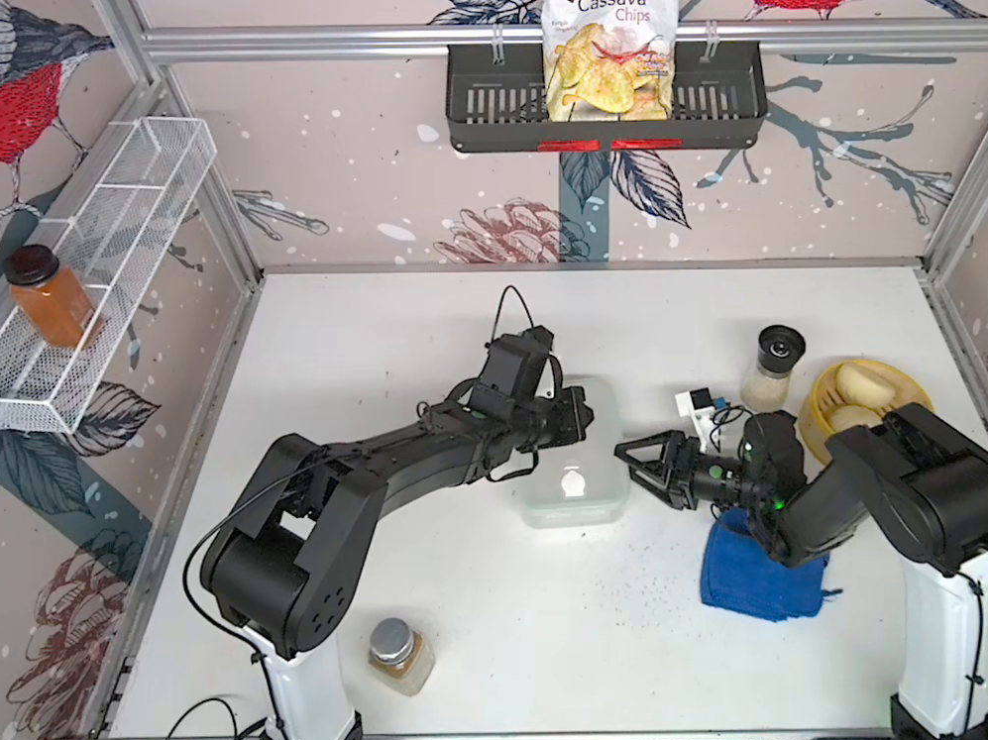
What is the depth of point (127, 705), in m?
0.810
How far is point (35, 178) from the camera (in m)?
0.792
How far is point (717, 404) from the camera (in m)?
0.929
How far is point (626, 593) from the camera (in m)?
0.879
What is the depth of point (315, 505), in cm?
55.0
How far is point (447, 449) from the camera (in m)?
0.637
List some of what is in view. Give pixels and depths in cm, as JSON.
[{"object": "small jar silver lid", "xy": [392, 641], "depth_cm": 74.0}, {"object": "salt grinder black top", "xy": [781, 348], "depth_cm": 97.7}, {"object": "orange sauce bottle black cap", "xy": [49, 298], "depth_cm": 67.3}, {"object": "aluminium horizontal frame bar", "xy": [180, 42], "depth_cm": 95.6}]
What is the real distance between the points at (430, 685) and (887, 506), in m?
0.537
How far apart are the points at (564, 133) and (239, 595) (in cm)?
66.9
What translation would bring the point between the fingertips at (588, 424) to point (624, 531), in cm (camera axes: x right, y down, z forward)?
4.7, 13.6, -1.6
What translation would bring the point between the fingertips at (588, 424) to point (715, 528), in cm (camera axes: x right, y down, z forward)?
16.1, 12.8, -3.3
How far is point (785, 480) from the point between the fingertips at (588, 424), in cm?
26.1
